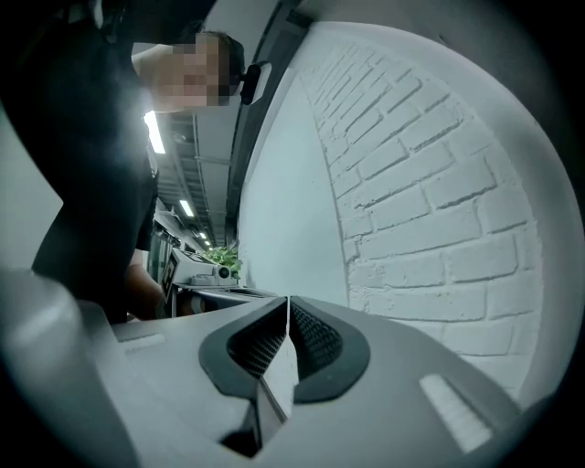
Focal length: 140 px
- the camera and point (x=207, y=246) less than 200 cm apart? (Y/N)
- N
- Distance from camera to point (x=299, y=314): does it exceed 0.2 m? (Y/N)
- N
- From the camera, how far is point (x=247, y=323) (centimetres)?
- approximately 6 cm
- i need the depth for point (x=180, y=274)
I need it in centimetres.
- approximately 14 cm
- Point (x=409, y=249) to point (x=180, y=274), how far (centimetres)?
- approximately 36 cm
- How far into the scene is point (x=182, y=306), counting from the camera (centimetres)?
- approximately 13 cm
